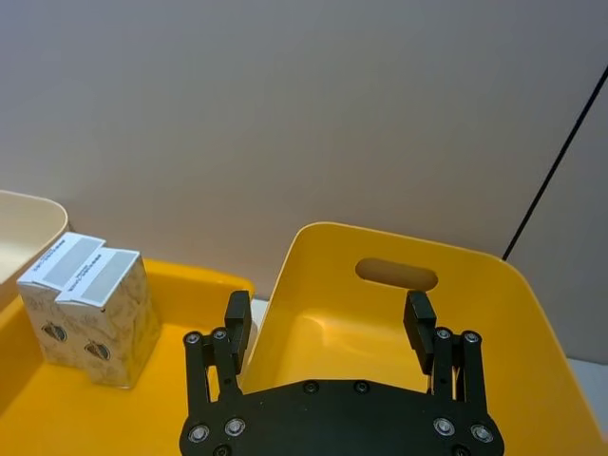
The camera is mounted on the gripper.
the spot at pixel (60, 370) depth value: 315 mm.
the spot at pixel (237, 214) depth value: 362 mm.
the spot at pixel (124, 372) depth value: 293 mm.
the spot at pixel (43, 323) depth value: 285 mm.
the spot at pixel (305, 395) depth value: 117 mm.
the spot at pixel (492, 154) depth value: 294 mm.
